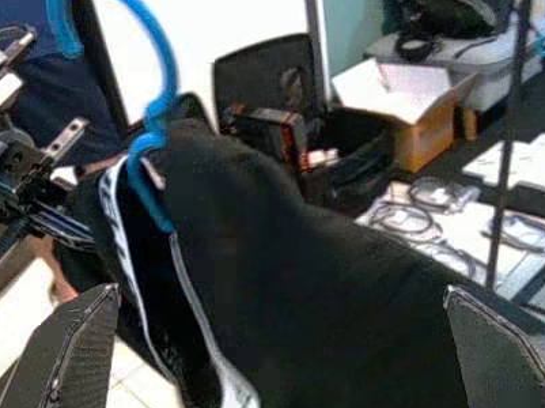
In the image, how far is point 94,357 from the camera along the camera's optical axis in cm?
8.8

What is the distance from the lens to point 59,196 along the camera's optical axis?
0.37 m

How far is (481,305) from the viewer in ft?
0.34

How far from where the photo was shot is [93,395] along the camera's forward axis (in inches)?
3.34

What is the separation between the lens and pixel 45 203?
365 millimetres

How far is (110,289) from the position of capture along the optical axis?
101 millimetres

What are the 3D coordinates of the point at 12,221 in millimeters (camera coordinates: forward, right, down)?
(372, -182, 12)

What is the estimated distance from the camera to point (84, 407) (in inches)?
3.18

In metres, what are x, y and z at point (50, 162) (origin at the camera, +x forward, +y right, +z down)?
(0.368, -0.152, -0.028)

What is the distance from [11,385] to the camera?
7.6cm

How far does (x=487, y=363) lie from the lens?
3.73 inches
